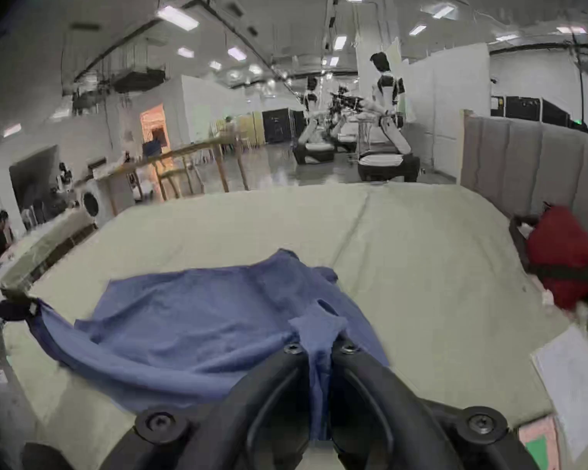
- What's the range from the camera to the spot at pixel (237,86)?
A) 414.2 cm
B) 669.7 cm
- B) 669.7 cm
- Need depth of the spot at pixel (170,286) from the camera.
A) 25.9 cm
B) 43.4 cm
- B) 43.4 cm
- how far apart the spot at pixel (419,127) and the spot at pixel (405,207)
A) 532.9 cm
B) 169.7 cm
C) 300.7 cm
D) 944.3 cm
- C) 300.7 cm
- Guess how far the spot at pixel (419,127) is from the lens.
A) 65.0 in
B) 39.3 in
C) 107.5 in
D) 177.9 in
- C) 107.5 in
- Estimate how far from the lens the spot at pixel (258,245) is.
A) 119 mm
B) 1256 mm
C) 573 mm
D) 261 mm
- C) 573 mm
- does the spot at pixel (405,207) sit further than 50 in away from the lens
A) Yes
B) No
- B) No
